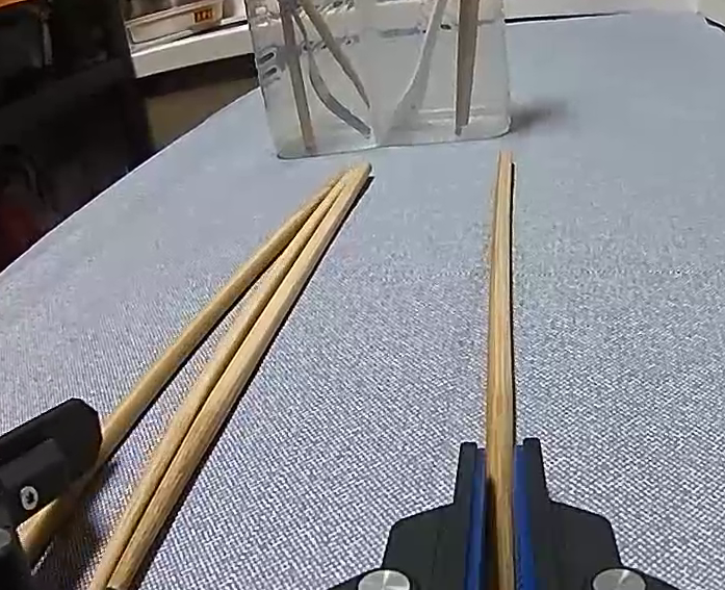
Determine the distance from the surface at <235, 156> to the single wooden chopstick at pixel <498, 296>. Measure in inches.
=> 10.5 inches
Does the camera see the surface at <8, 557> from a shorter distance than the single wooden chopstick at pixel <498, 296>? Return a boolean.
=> true
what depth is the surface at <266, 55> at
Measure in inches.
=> 14.0 inches
